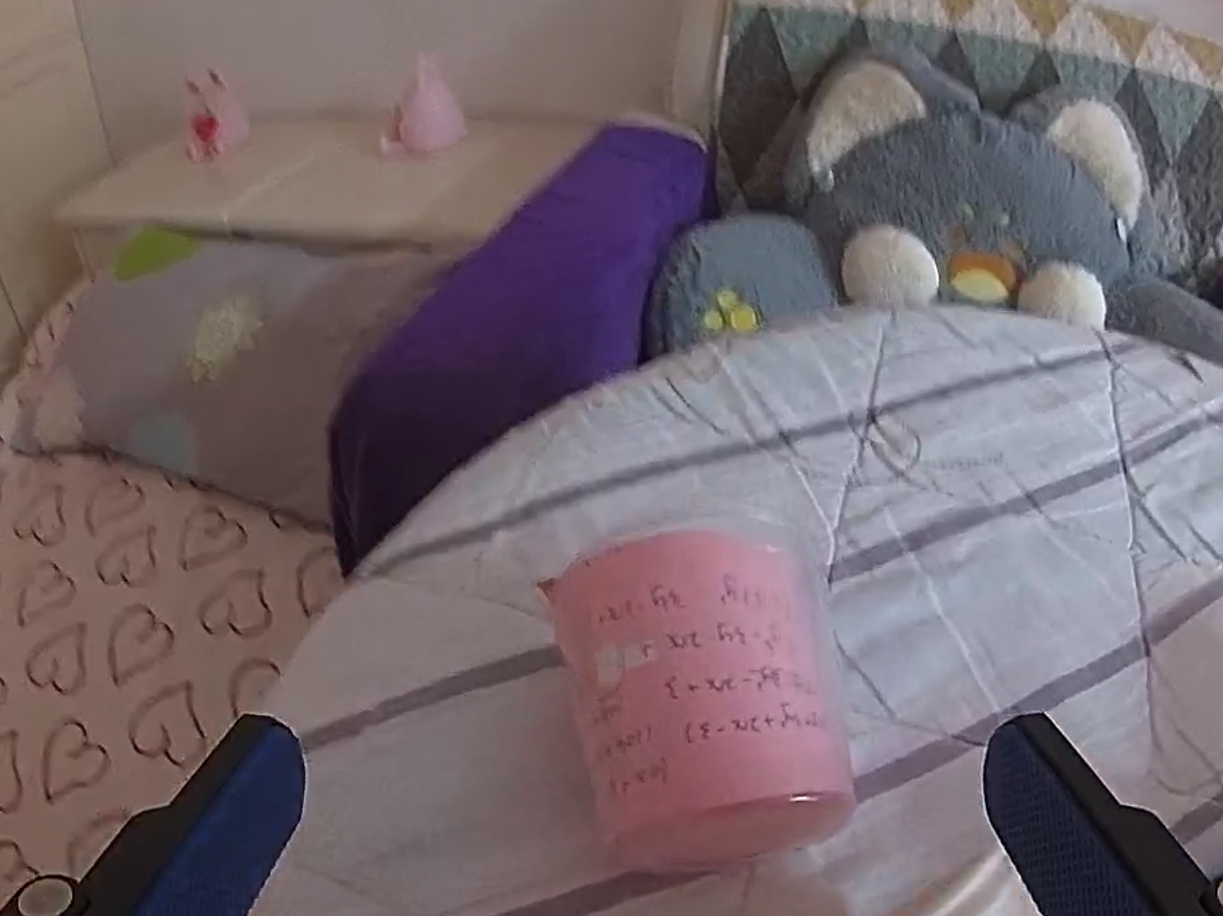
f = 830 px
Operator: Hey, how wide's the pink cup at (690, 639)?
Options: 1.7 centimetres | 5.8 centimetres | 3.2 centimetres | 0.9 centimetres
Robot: 5.8 centimetres
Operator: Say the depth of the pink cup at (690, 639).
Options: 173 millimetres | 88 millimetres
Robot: 173 millimetres
